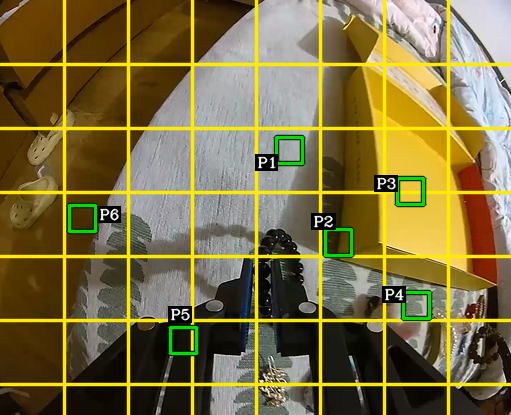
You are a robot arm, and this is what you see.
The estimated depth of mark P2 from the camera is 7 inches.
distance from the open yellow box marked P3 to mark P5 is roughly 12 inches
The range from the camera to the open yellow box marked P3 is 9 inches.
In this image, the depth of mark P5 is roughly 2 inches.
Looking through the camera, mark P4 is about 8 inches away.
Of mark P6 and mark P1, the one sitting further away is mark P6.
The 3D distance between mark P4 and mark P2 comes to 6 inches.
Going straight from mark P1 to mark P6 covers 26 inches.
